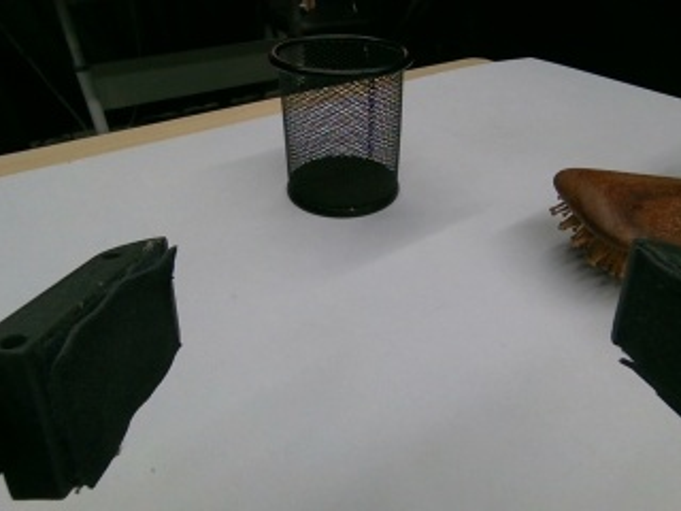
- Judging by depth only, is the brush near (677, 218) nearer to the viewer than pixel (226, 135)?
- Yes.
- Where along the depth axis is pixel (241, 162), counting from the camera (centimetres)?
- 38.7 cm.
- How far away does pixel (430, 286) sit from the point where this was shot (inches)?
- 10.3 in.
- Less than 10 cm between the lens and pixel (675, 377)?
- Yes.
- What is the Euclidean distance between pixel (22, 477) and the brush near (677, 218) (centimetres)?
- 27.7 cm.
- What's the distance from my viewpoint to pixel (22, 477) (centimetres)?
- 6.3 cm.
